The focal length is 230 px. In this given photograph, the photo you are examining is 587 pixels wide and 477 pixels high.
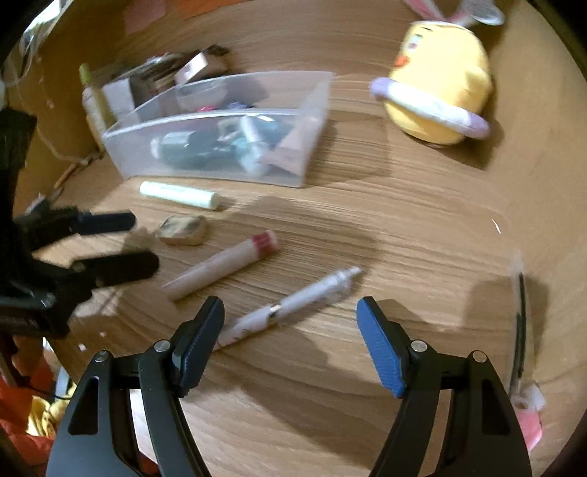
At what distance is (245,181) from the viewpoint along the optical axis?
0.678 feet

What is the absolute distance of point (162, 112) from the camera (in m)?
0.270

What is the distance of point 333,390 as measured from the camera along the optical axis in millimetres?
100

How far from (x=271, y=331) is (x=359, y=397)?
6.3 cm

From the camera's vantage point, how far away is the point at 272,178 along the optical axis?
19.5cm

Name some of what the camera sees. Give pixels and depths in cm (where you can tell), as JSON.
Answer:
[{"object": "pale bottle", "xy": [95, 103]}, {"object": "pale mint-green cylindrical tube", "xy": [180, 195], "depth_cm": 18.7}, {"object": "lilac-and-white ring", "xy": [430, 106]}, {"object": "wood-grain tabletop", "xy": [422, 228], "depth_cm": 15.9}]

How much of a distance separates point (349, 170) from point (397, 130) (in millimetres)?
137

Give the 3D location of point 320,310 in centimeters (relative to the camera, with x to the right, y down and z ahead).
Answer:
(1.8, 4.0, 12.9)

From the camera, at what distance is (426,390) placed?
49 mm

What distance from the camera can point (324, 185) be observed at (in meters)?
0.196

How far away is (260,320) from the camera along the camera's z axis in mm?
122

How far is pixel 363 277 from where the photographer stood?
14.0 centimetres

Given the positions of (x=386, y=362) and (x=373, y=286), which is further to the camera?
(x=373, y=286)

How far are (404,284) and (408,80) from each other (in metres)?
0.216

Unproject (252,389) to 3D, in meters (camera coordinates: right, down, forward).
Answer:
(-0.020, 0.079, 0.103)

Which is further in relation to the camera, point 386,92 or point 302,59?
point 302,59

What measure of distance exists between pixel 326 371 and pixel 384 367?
0.043m

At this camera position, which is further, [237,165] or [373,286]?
[237,165]
